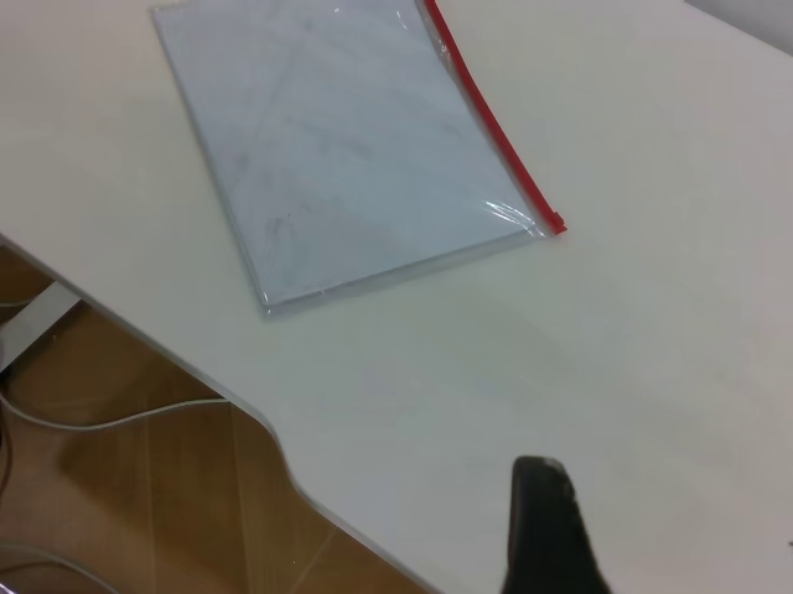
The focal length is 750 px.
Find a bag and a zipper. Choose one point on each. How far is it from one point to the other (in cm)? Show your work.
Bag: at (335, 136), depth ≈ 59.6 cm
Zipper: at (490, 124), depth ≈ 61.7 cm
Gap in the image plane ≈ 12.6 cm
Depth gap = 61.7 - 59.6 = 2.1 cm
Total distance = √(gap in the image plane² + depth gap²) = √(12.6² + 2.1²) = 12.8 cm
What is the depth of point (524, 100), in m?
0.638
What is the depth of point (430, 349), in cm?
51.4
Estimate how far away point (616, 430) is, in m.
0.500
